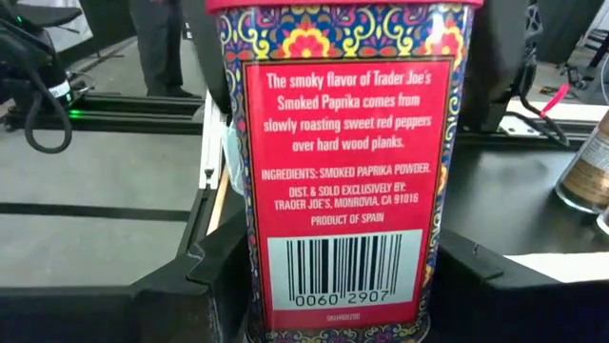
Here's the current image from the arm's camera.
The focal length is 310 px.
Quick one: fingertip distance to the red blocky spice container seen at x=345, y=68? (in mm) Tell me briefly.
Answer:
The red blocky spice container seen at x=345, y=68 lies roughly 66 millimetres from the fingertips.
